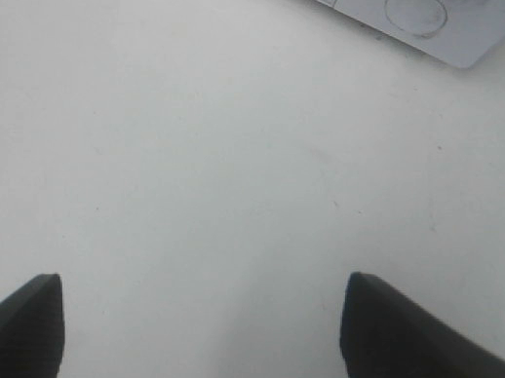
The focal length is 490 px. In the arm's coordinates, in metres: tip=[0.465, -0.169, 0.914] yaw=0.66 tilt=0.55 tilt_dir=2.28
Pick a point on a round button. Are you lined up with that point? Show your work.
Round button: pixel (415, 11)
Where the gripper would land: (202, 287)
Gap right in the image ≈ 0.125 m
Gap up in the image ≈ 0.163 m
Image right, in the arm's axes = (cos(yaw), sin(yaw)) = (cos(0.66), sin(0.66)) = (0.790, 0.613)
Image up, in the arm's axes = (-sin(yaw), cos(yaw)) = (-0.613, 0.790)
Move = gap right · image right + gap up · image up = 0.125 · (0.790, 0.613) + 0.163 · (-0.613, 0.790) = (-0.001, 0.205) m
Target = tip + move = (0.465, -0.169) + (-0.001, 0.205) = (0.464, 0.036) m
Distance to move = √((-0.001)² + 0.205²) = 0.205 m
Lined up (within 0.02 m)? 0.205 ≥ 0.02, so no
